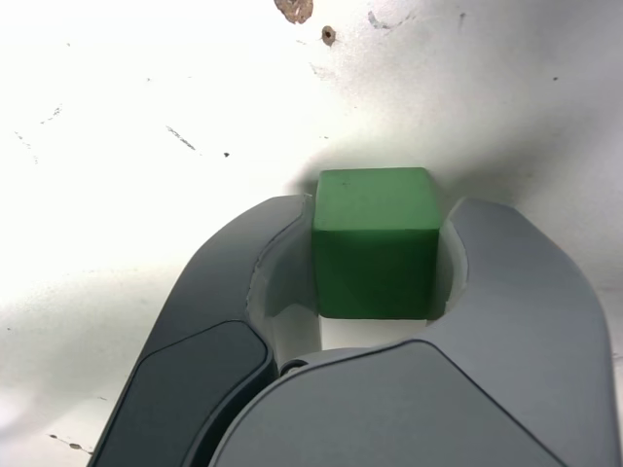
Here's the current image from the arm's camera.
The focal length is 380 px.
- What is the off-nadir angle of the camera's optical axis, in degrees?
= 37
